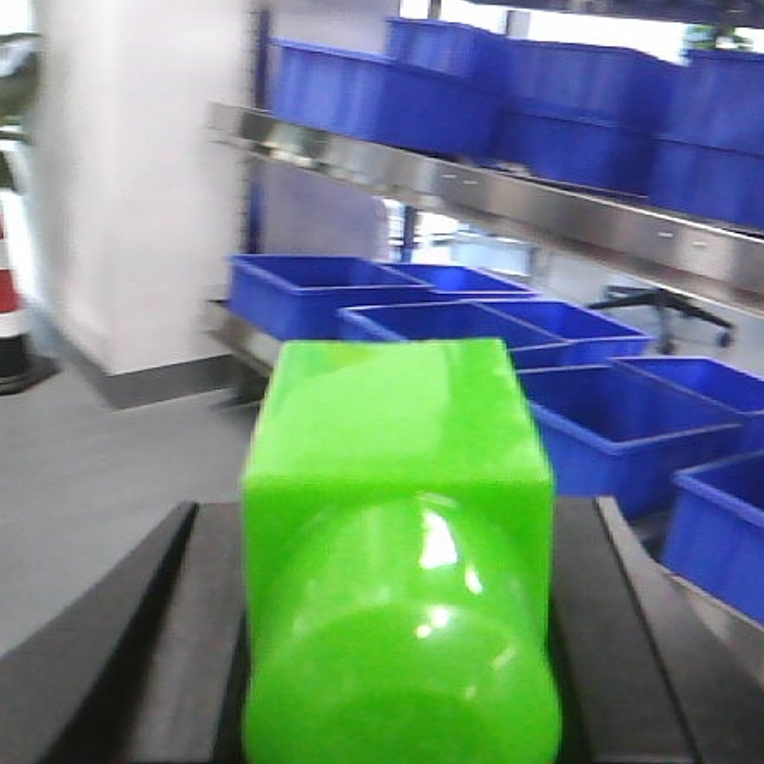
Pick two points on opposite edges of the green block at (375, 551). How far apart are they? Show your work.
True size ~ 3.1 cm
Opposite edges: (244, 553), (550, 550)
Size in pixels = sqrt((550 - 244)**2 + (553 - 550)**2) = 306 px
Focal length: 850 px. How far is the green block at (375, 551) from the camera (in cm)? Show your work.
Distance from the camera = focal length * true size / size in pixels = 850 * 3.1 / 306 = 8.6 cm
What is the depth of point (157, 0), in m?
2.248
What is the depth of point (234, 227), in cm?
255.0
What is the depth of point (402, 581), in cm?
7.7
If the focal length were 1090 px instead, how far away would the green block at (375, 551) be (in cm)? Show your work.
Distance from the camera = focal length * true size / size in pixels = 1090 * 3.1 / 306 = 11.0 cm
